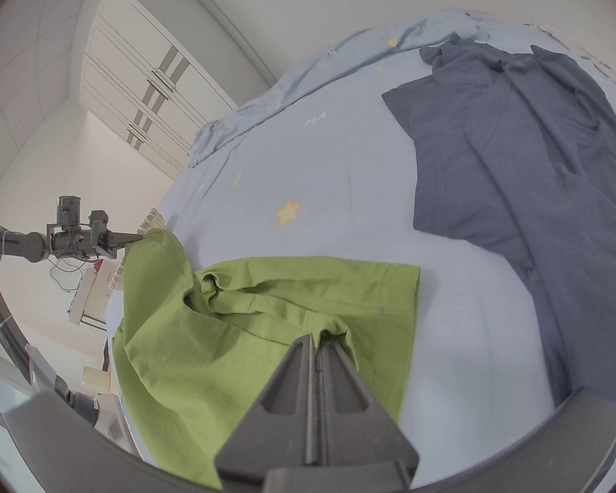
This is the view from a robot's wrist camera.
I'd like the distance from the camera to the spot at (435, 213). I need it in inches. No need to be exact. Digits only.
5
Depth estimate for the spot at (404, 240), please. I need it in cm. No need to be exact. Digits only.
13
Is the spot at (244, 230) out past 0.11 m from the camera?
yes
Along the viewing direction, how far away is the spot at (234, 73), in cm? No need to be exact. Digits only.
102
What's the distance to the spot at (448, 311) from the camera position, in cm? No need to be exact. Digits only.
10
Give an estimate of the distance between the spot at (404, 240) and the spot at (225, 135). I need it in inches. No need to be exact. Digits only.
33
